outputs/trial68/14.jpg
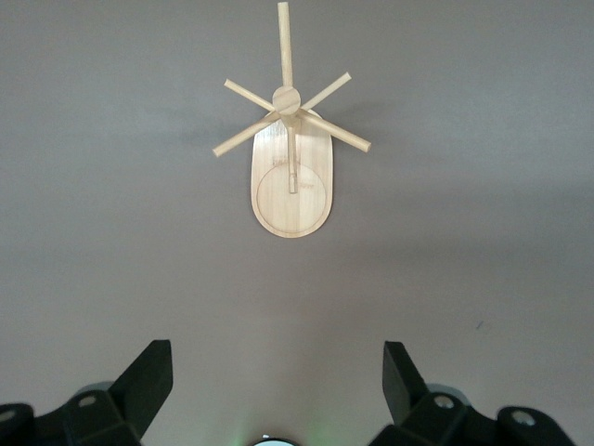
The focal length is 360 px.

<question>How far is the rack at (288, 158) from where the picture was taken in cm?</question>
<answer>About 57.6 cm.</answer>
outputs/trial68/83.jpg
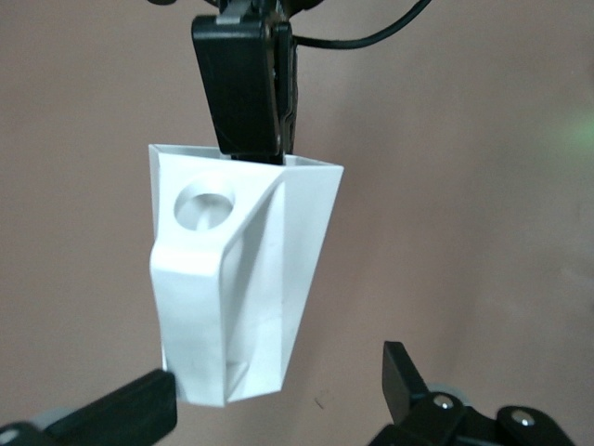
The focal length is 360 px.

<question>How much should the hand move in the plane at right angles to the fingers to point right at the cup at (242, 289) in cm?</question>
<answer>Approximately 1.7 cm left and 3.1 cm up.</answer>
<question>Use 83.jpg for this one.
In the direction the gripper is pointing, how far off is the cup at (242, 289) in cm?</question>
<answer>1.2 cm or so.</answer>
